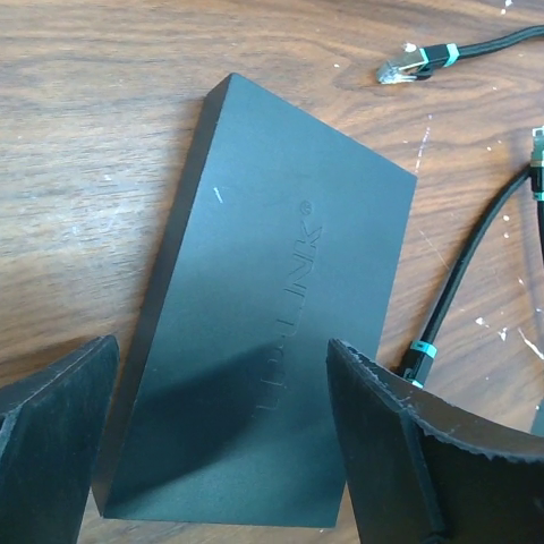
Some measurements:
* **width of the switch:** 10 centimetres
* **estimated depth of the switch:** 17 centimetres
* **est. length of the switch:** 16 centimetres
* **the wooden counter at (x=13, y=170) observed depth:** 15 centimetres
* **Distance (the wooden counter, the switch at (x=272, y=251)):** 9 centimetres
